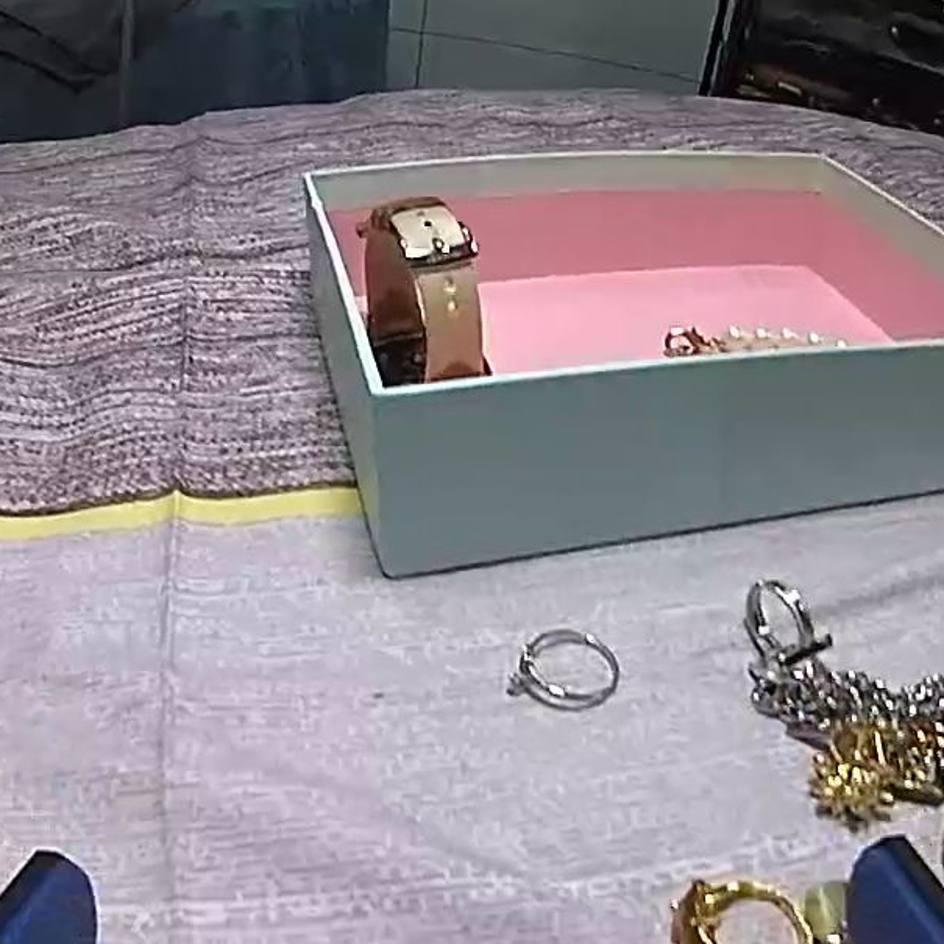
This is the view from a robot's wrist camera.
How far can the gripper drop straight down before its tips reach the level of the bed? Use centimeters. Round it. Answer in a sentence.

To bring its tips level with the bed, the hand must descend 3 centimetres.

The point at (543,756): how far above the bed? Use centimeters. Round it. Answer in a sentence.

The point at (543,756) is 0 centimetres above the bed.

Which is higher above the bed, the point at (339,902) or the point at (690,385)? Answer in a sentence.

Of the point at (339,902) and the point at (690,385), the point at (690,385) is higher.

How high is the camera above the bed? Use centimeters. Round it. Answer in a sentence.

The lens's height over the bed is 14 centimetres.

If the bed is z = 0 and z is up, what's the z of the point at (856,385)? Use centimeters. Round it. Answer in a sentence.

Measured up from the bed, the point at (856,385) is at 4 centimetres.

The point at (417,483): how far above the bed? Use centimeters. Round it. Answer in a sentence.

The point at (417,483) is 2 centimetres above the bed.

